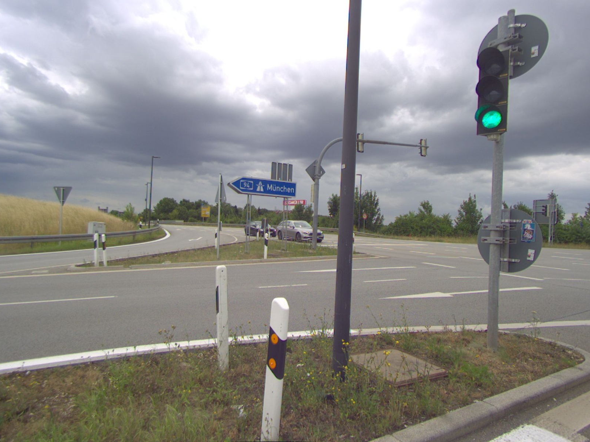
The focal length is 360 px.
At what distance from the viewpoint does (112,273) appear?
31.7 feet

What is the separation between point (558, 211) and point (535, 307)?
40.0 m

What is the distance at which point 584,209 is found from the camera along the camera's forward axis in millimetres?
38996

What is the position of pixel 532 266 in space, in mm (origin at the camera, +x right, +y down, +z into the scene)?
(8580, 1566, 13599)

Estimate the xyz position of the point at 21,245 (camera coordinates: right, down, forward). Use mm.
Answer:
(-12833, 1126, 16410)

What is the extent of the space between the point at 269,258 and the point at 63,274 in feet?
22.5

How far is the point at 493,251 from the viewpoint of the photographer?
4.40m

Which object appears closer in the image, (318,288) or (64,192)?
(318,288)

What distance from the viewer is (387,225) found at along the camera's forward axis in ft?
149

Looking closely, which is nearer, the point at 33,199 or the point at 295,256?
the point at 295,256

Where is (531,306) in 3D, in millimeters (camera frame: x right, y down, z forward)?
(4365, 1522, 6939)

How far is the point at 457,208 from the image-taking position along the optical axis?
43.7 metres

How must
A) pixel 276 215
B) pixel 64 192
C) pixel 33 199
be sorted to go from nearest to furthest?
pixel 64 192, pixel 33 199, pixel 276 215

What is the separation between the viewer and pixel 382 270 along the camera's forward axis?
1137cm

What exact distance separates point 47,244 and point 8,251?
6.90ft

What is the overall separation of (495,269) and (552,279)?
747 centimetres

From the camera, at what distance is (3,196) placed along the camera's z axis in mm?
31078

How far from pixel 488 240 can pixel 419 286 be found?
4659mm

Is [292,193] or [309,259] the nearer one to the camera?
[309,259]

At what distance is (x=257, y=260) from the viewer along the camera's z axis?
42.8 ft

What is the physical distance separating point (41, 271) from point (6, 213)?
17010mm

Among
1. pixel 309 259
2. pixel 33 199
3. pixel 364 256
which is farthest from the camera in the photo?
pixel 33 199

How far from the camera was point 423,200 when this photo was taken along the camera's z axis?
1763 inches
